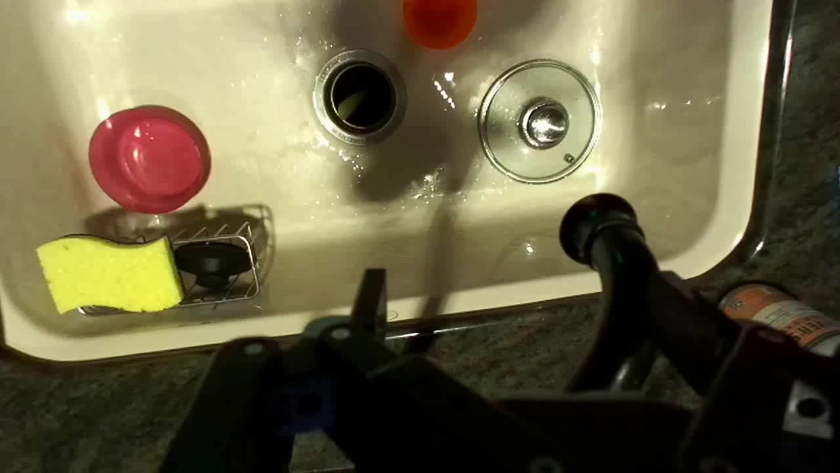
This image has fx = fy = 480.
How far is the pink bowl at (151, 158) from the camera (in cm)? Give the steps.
Physical span ≈ 12.7 cm
Edge pixels: (149, 106), (149, 213)
Apparent span = 213 − 106 = 107 px
Distance from the camera = focal length × physical span ÷ apparent span = 480 × 12.7 ÷ 107 = 57.0 cm
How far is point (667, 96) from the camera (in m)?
0.549
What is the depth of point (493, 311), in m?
0.498
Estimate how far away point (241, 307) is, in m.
0.508
